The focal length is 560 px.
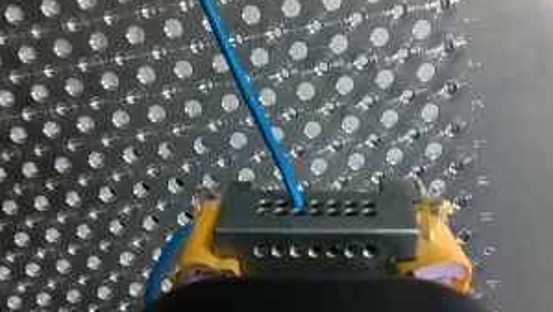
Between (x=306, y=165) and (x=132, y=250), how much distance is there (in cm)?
12.6

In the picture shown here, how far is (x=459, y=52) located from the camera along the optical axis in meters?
0.293

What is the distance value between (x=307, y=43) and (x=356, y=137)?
0.190ft

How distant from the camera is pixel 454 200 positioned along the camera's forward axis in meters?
0.313

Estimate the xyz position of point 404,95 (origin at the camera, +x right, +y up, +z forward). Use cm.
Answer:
(7.0, 3.3, 30.4)

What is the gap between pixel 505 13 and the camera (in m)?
0.284

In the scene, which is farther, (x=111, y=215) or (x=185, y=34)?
(x=111, y=215)

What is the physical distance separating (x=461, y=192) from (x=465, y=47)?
3.19 inches

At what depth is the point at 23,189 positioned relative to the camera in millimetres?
359

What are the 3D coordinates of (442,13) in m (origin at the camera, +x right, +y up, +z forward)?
(0.086, 0.074, 0.290)

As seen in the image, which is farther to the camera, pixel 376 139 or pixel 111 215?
pixel 111 215

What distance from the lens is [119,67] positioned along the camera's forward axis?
32.9 cm

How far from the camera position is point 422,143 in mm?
308

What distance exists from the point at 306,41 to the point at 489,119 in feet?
0.355

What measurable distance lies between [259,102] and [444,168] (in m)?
0.111

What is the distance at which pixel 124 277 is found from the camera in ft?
1.194

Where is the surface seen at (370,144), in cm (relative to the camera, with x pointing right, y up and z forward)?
(5.3, 0.6, 31.4)

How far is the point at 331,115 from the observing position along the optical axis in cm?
31.3

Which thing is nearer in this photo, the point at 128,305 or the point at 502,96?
the point at 502,96

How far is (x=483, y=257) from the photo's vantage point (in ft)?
1.046

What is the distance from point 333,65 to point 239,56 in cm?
5.2
